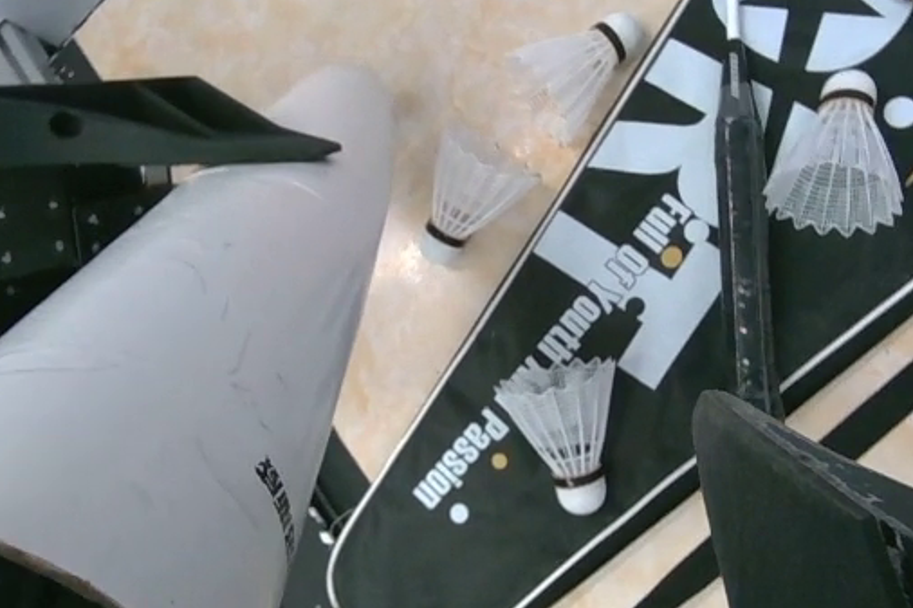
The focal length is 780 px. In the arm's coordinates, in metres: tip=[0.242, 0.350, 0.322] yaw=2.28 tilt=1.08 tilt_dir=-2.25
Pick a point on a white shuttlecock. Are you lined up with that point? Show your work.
White shuttlecock: pixel (556, 397)
Where the gripper would land if it went straight down: (640, 425)
Gap right in the picture ~ -0.034 m
Gap up in the picture ~ 0.012 m
Picture right, in the arm's axes = (cos(yaw), sin(yaw)) = (cos(2.28), sin(2.28)) = (-0.651, 0.759)
Picture up, in the arm's axes = (-sin(yaw), cos(yaw)) = (-0.759, -0.651)
Move = gap right * picture right + gap up * picture up = -0.034 * (-0.651, 0.759) + 0.012 * (-0.759, -0.651) = (0.013, -0.034) m
New position = tip + move = (0.242, 0.350) + (0.013, -0.034) = (0.255, 0.316) m
Distance to move = sqrt(0.013**2 + (-0.034)**2) = 0.036 m
Lined up (within 0.02 m)? 0.036 >= 0.02, so no
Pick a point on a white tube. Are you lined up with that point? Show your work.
White tube: pixel (89, 457)
Where the gripper would land if it went straight down: (640, 425)
Gap right in the picture ~ -0.029 m
Gap up in the picture ~ -0.009 m
Picture right, in the arm's axes = (cos(yaw), sin(yaw)) = (cos(2.28), sin(2.28)) = (-0.651, 0.759)
Picture up, in the arm's axes = (-sin(yaw), cos(yaw)) = (-0.759, -0.651)
Move = gap right * picture right + gap up * picture up = -0.029 * (-0.651, 0.759) + (-0.009) * (-0.759, -0.651) = (0.026, -0.016) m
New position = tip + move = (0.242, 0.350) + (0.026, -0.016) = (0.268, 0.334) m
Distance to move = sqrt(0.026**2 + (-0.016)**2) = 0.031 m
Lined up (within 0.02 m)? 0.031 >= 0.02, so no
